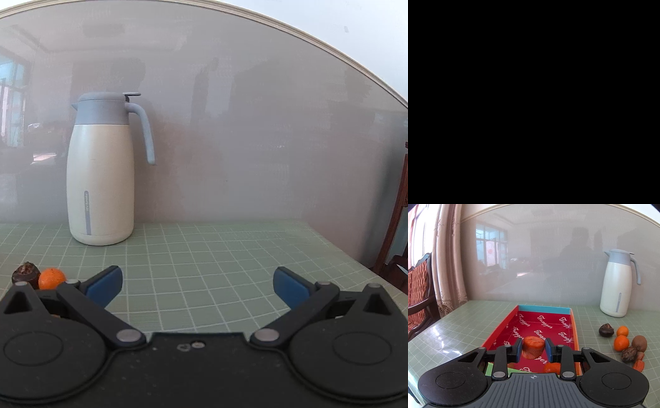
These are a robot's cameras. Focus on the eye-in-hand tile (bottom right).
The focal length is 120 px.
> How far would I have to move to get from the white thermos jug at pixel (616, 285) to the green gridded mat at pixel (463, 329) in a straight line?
55 cm
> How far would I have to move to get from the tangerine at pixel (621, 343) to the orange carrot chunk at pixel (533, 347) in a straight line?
22 cm
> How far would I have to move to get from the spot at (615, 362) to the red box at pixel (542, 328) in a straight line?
28 cm
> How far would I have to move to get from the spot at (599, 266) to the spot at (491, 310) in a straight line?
50 cm
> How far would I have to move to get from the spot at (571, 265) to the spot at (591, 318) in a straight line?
24 cm
